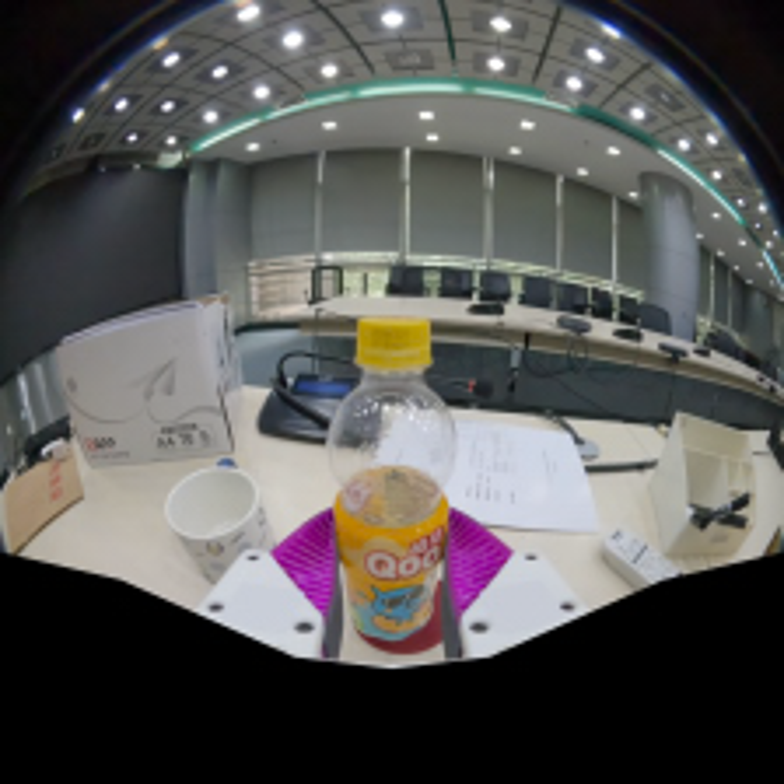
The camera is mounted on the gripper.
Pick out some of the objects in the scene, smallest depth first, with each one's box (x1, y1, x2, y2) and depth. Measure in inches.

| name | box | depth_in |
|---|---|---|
| white paper cup | [164, 466, 273, 581] | 10.4 |
| white paper sheet | [444, 424, 598, 532] | 14.3 |
| black microphone base | [256, 392, 340, 444] | 18.7 |
| black office chair | [518, 276, 553, 308] | 160.0 |
| black office chair | [438, 266, 472, 301] | 169.2 |
| black office chair | [556, 284, 588, 315] | 171.1 |
| black office chair | [385, 266, 427, 298] | 172.1 |
| black office chair | [480, 273, 511, 304] | 175.3 |
| black office chair | [620, 294, 640, 326] | 177.1 |
| black office chair | [592, 287, 612, 322] | 177.5 |

